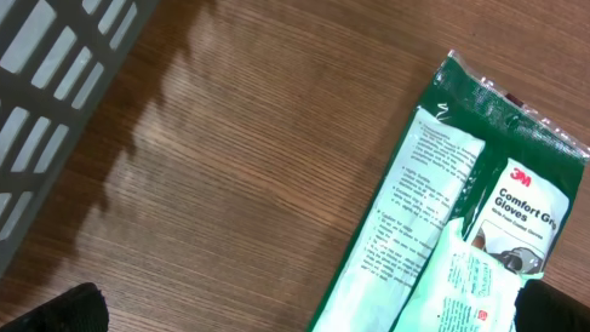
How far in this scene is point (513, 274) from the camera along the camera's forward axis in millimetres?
257

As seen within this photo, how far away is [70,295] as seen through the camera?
85 millimetres

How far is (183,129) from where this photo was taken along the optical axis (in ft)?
0.85

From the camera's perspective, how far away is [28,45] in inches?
5.59

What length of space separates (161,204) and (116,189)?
0.095 feet

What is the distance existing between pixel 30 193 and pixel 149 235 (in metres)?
0.07

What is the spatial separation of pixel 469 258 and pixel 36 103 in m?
0.25

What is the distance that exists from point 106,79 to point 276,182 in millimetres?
118

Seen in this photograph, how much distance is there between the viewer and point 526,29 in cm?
29.1

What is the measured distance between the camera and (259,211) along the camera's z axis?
259mm

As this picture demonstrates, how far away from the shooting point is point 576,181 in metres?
0.28

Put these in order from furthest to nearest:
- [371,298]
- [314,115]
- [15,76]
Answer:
[314,115], [371,298], [15,76]

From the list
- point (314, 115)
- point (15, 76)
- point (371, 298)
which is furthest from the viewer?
point (314, 115)

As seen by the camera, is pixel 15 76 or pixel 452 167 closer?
pixel 15 76

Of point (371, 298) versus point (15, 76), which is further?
point (371, 298)

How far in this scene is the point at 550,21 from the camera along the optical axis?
0.965 ft

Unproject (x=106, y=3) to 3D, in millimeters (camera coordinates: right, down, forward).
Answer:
(-84, -73, 178)

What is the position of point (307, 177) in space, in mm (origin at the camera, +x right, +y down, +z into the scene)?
(9, 8, 264)

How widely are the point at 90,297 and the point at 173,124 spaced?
7.17 inches

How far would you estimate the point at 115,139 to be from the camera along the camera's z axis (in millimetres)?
255

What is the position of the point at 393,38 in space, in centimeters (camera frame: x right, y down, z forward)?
(7.1, -9.2, 28.0)

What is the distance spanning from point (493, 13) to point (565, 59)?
0.220 feet

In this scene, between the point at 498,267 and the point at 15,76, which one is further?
the point at 498,267
